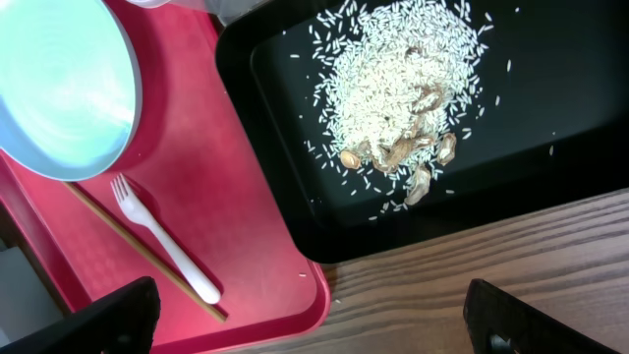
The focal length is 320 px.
Input: 51 cm: is point (x=182, y=335) farther than that from the camera? Yes or no?
Output: No.
Input: Please determine how far apart point (x=94, y=126) and point (x=423, y=197) are.
Output: 30 cm.
Input: How far does the camera sit from point (x=528, y=176)?
Output: 23 cm.
Input: What distance is point (x=405, y=206) from the camera at?
Output: 26 cm.
Input: So how far away from us is point (x=58, y=314) in this picture?
Output: 39 cm.
Input: How much distance separates the camera from point (x=423, y=197)?
Output: 25 cm.
